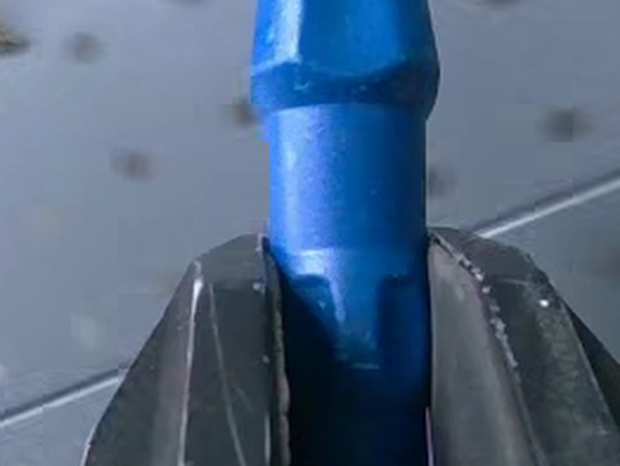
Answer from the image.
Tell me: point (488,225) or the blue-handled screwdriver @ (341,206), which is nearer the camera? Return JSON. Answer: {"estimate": "blue-handled screwdriver @ (341,206)"}
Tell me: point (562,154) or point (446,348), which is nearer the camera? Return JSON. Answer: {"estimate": "point (446,348)"}
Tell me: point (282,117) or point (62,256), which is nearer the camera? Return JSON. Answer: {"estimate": "point (282,117)"}
